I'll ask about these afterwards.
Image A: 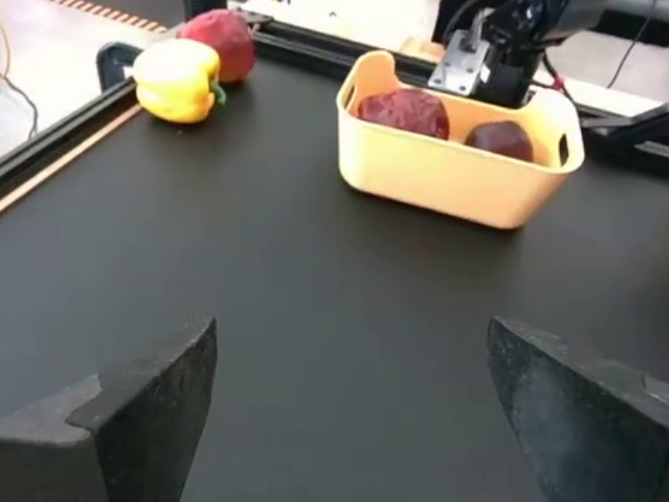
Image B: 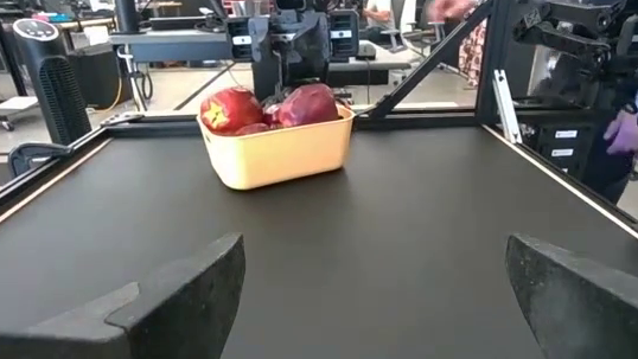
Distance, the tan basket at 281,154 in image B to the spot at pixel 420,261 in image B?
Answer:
0.23 meters
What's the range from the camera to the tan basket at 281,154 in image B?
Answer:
0.51 meters
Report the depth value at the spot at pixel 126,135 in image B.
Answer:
0.73 meters
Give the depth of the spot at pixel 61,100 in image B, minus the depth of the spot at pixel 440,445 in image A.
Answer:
1.12 meters
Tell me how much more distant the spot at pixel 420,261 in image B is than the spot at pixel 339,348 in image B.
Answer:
0.09 meters
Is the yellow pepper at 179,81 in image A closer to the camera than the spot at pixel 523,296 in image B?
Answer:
No
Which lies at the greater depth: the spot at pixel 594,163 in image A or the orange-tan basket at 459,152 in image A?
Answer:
The spot at pixel 594,163 in image A
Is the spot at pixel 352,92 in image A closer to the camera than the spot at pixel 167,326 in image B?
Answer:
No
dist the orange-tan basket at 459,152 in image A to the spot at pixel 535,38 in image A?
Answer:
0.19 meters
